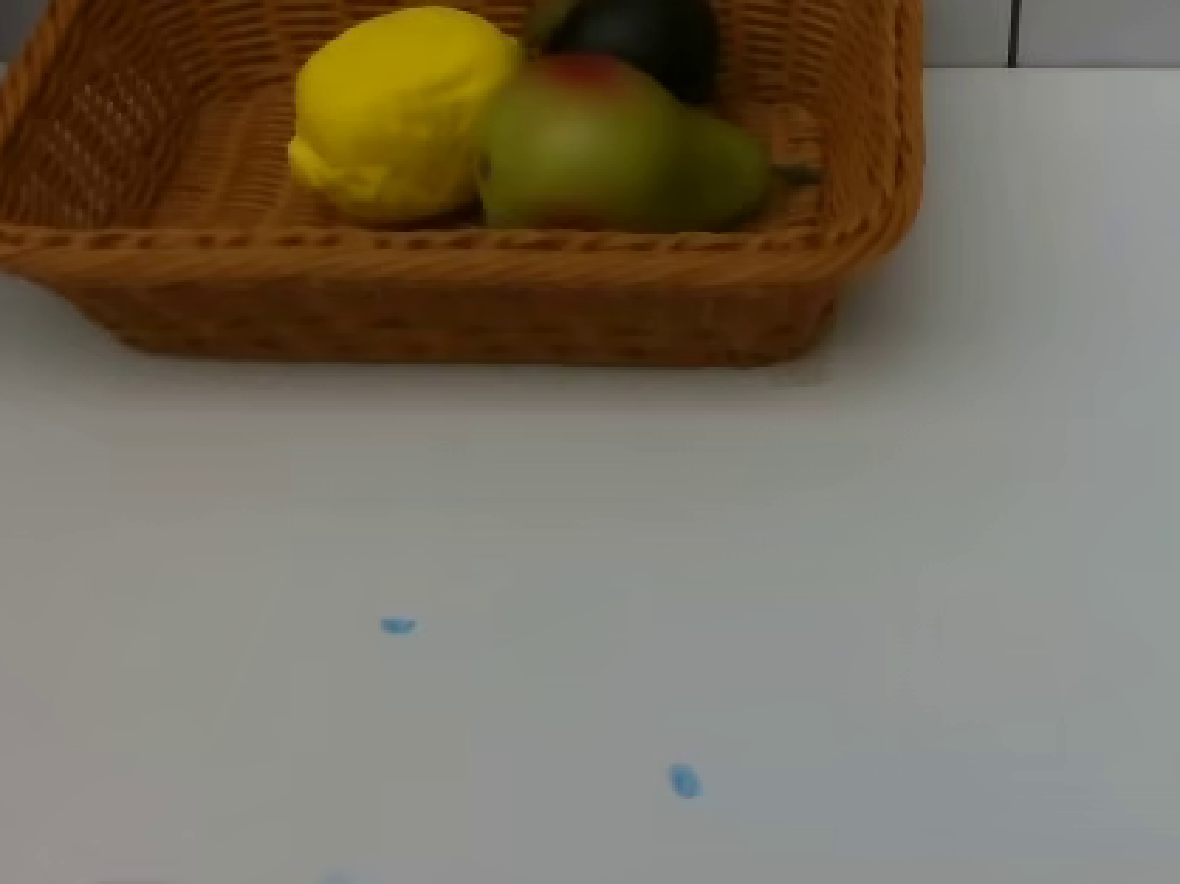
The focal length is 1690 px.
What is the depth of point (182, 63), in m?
0.634
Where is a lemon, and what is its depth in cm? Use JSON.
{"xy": [393, 108], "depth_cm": 53.2}
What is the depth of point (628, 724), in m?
0.454
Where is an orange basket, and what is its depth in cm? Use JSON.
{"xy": [436, 300], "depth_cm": 51.6}
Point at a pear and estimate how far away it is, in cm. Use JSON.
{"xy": [611, 145], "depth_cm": 50.8}
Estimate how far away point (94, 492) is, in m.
0.520
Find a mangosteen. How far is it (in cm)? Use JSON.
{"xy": [633, 18], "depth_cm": 55.9}
